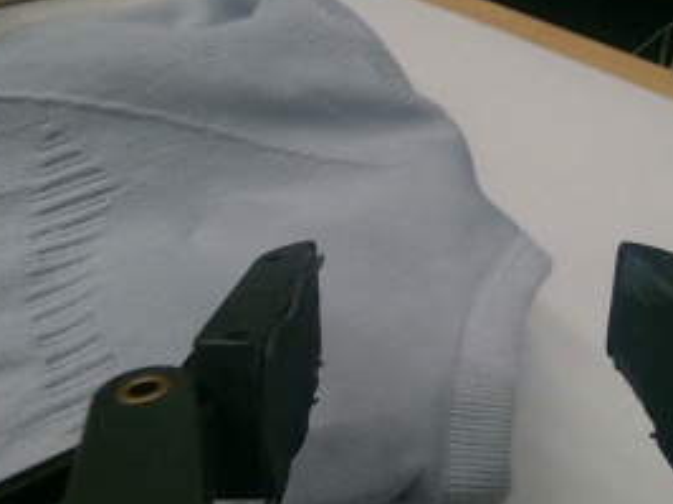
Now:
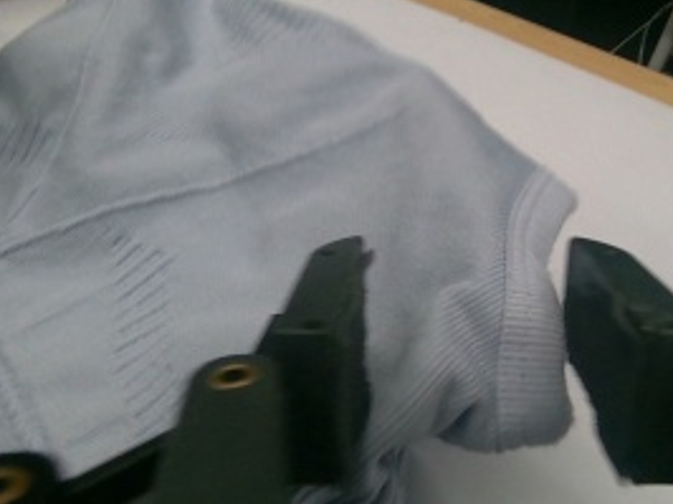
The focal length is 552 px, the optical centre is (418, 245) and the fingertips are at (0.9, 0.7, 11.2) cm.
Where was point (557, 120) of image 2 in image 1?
[579, 124]
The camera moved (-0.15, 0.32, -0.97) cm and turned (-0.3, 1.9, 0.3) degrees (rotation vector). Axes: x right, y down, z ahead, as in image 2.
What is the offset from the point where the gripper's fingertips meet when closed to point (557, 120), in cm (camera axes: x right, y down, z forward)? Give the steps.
In image 1: (579, 124)
Lens distortion: small
Without the rotation = (579, 124) rotated by (0.3, -1.9, -0.3) degrees = (559, 121)
Shift in x = 559 − 557 = 2 px, too small to triangulate
Depth by eye ≈ 32.8 cm
Right of the camera = (x − centre x) × depth ÷ focal length = (557 − 418) × 32.8 ÷ 552 = 8.3 cm
Down from the camera = (y − centre y) × depth ÷ focal length = (120 − 245) × 32.8 ÷ 552 = -7.4 cm
From the fingertips = (right, down, depth) − fingertips = (8.3, -7.4, 32.8) − (0.9, 0.7, 11.2) = (7.4, -8.1, 21.6) cm
Between the fingers? no
